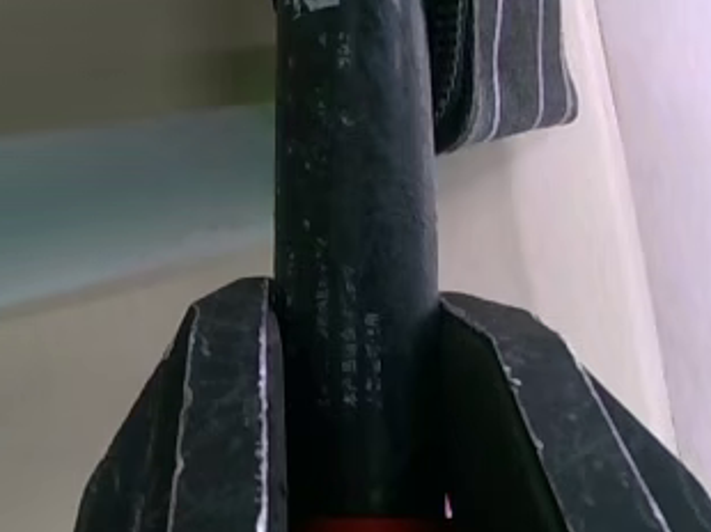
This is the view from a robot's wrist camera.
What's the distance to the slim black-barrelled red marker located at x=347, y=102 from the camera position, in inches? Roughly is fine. Roughly 4 in.
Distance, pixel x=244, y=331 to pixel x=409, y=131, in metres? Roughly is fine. 0.03 m or so.
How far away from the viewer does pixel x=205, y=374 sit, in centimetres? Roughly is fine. Estimated at 7 cm.
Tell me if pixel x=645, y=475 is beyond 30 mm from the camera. Yes
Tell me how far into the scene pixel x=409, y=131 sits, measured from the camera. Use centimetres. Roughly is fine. Looks like 10 cm.
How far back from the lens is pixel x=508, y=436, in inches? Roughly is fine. It's 3 in away.
